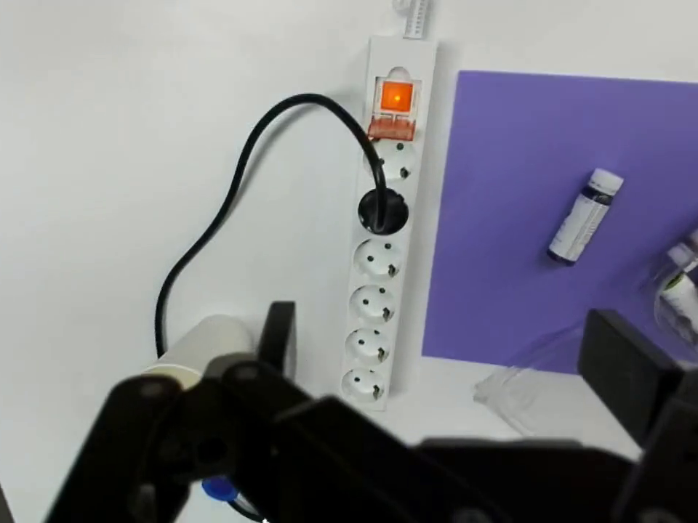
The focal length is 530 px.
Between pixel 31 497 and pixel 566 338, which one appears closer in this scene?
pixel 566 338

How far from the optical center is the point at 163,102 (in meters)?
0.45

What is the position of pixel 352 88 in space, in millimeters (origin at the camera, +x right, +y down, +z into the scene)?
(2, -138, 426)

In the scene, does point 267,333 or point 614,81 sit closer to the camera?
point 267,333

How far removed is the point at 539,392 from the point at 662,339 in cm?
11.6

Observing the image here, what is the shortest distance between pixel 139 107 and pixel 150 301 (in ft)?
0.62

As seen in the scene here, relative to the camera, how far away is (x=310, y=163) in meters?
0.45

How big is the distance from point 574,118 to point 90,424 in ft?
1.94

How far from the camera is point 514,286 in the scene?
0.47 m

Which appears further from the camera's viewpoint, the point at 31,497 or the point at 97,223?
the point at 31,497

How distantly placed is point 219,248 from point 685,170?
0.39 m

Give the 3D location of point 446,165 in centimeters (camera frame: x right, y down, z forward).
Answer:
(8.0, -7.8, 43.9)

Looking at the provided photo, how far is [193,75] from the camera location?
17.21 inches

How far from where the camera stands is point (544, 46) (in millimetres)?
398

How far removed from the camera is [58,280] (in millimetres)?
534

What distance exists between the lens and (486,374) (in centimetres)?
51.4

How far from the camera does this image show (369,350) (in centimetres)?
49.7

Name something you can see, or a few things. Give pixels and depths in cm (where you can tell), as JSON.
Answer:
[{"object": "table", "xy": [91, 181], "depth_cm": 48.6}, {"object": "flipped-up cover", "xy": [392, 129], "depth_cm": 39.7}, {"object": "purple mat", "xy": [513, 219], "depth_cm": 44.8}, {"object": "paper cup", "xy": [211, 340], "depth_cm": 47.3}, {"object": "extension cord", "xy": [376, 282]}, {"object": "black plug", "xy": [383, 211], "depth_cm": 40.9}]
